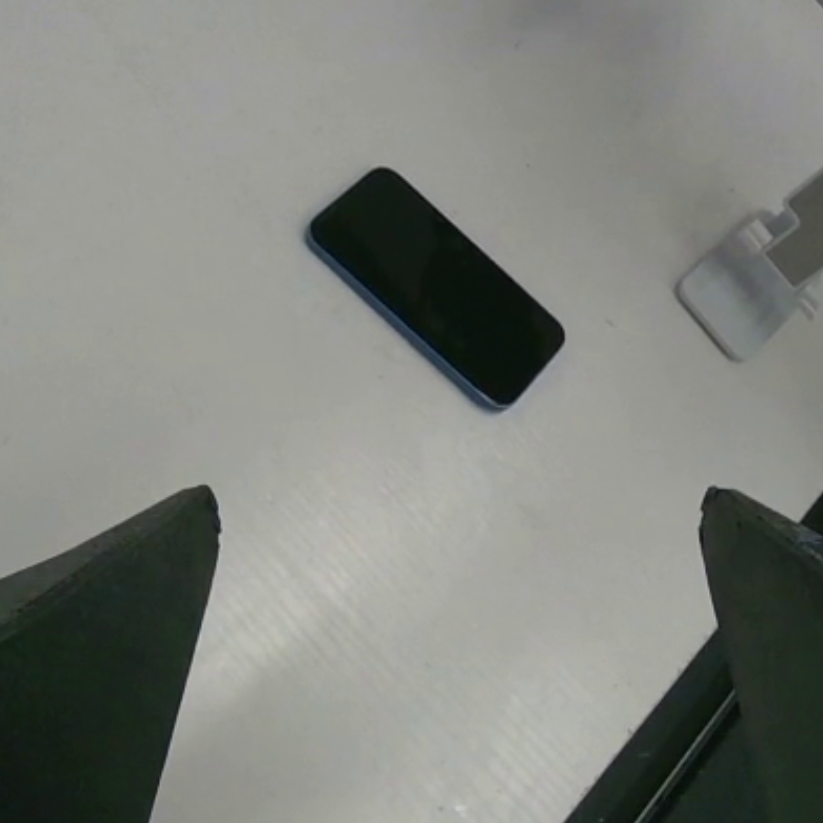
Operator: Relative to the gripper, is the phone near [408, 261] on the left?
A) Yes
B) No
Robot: A
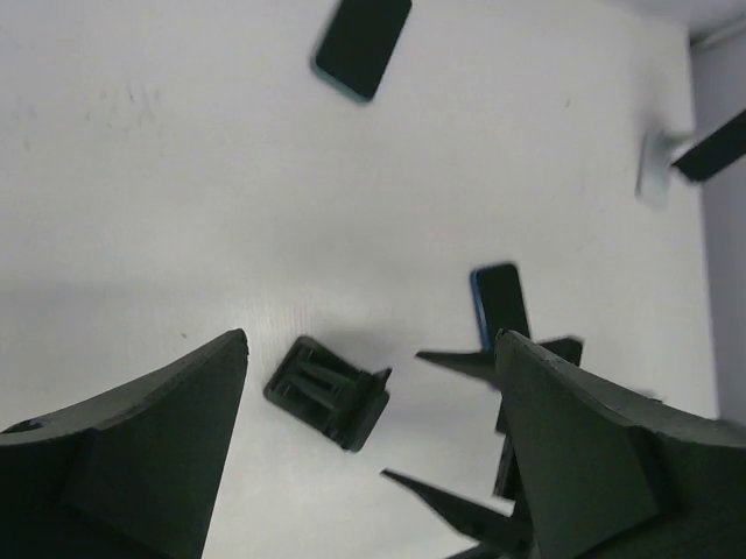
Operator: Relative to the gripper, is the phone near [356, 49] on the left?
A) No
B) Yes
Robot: B
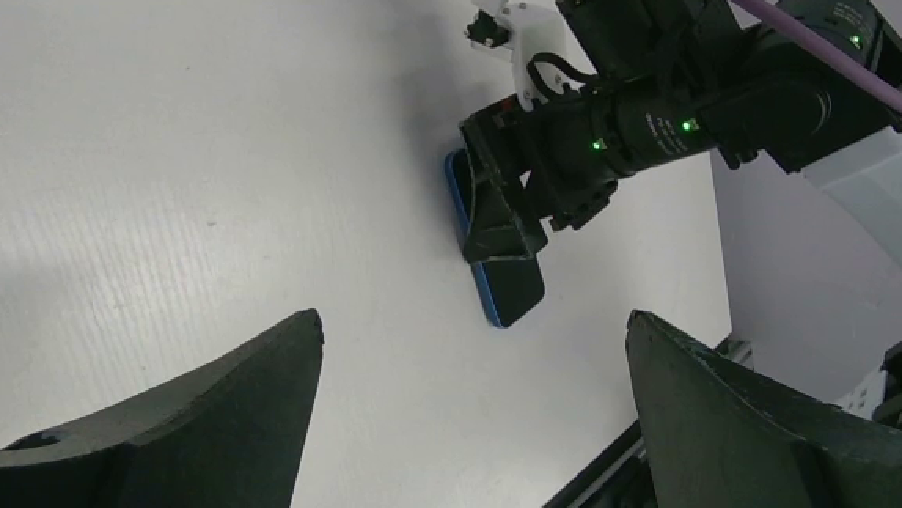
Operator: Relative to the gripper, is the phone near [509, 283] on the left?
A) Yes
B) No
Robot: B
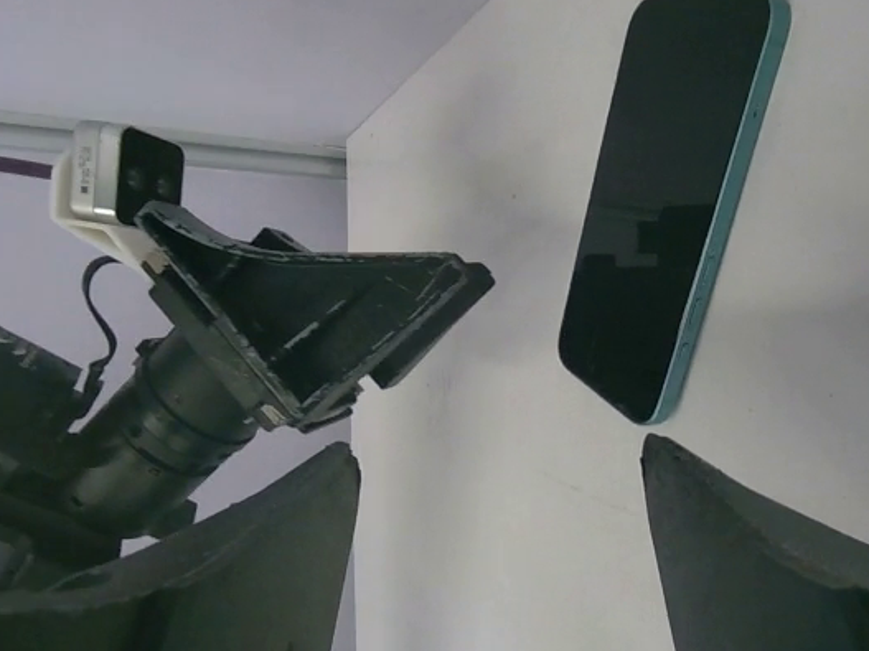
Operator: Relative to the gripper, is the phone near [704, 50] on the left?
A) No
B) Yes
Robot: A
